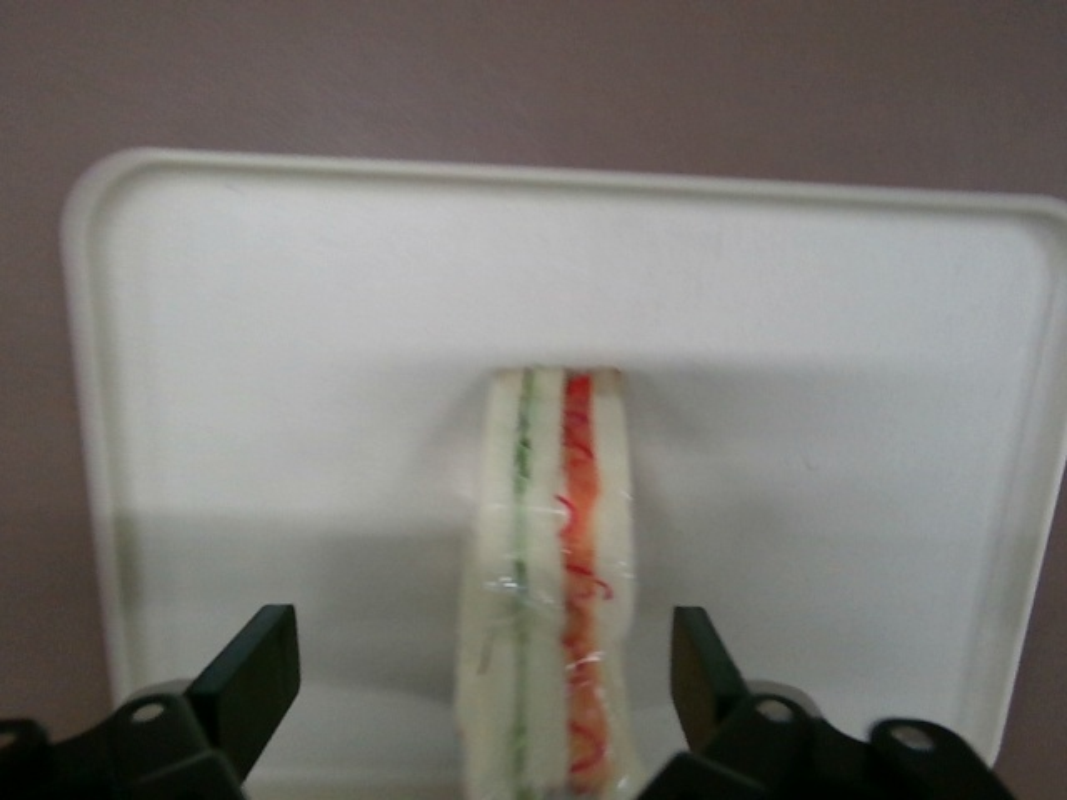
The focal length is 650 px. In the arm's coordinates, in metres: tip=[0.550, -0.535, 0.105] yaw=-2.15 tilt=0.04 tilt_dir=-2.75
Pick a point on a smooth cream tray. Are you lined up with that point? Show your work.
Smooth cream tray: pixel (250, 334)
Where the gripper would land: (492, 572)
Error right in the image ≈ -0.092 m
Error up in the image ≈ 0.065 m
Image right, in the arm's axes = (cos(yaw), sin(yaw)) = (cos(-2.15), sin(-2.15)) = (-0.547, -0.837)
Image up, in the arm's axes = (-sin(yaw), cos(yaw)) = (0.837, -0.547)
Move = error right × image right + error up × image up = -0.092 × (-0.547, -0.837) + 0.065 × (0.837, -0.547) = (0.105, 0.041) m
New position = tip + move = (0.550, -0.535) + (0.105, 0.041) = (0.655, -0.494) m
Distance to move = √(0.105² + 0.041²) = 0.113 m
Lined up (within 0.02 m)? 0.113 ≥ 0.02, so no
